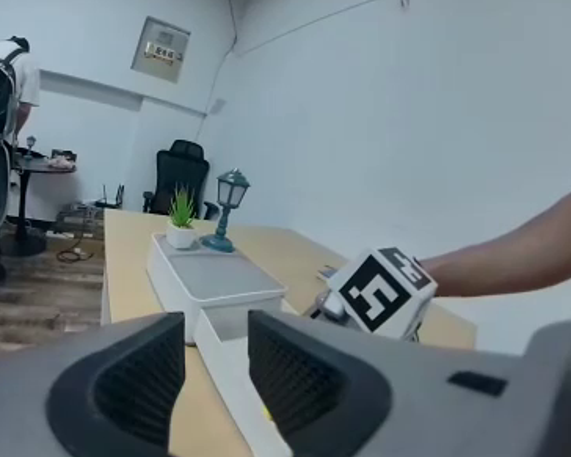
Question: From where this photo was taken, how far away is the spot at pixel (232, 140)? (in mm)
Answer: Around 1947 millimetres.

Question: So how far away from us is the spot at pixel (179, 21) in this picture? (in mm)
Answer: Around 1586 millimetres.

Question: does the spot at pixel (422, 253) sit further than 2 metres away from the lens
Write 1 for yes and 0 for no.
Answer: 0

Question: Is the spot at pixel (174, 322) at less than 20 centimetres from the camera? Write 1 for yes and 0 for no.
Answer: 1

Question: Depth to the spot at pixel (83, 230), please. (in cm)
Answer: Around 154.7 centimetres.

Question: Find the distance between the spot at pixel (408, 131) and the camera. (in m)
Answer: Around 1.003 metres.

